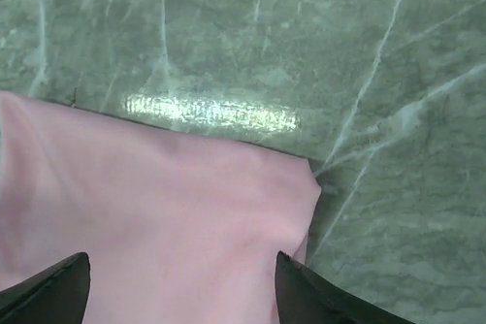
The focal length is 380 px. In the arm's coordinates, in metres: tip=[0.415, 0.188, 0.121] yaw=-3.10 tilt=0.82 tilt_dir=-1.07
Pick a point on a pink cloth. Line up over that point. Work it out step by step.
Pink cloth: at (182, 217)
Where the gripper would land: (251, 224)
Gap right in the picture ~ -0.045 m
Gap up in the picture ~ 0.001 m
Picture right, in the arm's axes = (cos(yaw), sin(yaw)) = (cos(-3.10), sin(-3.10)) = (-0.999, -0.042)
Picture up, in the arm's axes = (-sin(yaw), cos(yaw)) = (0.042, -0.999)
Move = gap right * picture right + gap up * picture up = -0.045 * (-0.999, -0.042) + 0.001 * (0.042, -0.999) = (0.045, 0.001) m
Target = tip + move = (0.415, 0.188) + (0.045, 0.001) = (0.460, 0.189) m
Distance to move = sqrt(0.045**2 + 0.001**2) = 0.045 m
Lined up before the move (within 0.02 m)? 0.045 >= 0.02, so no
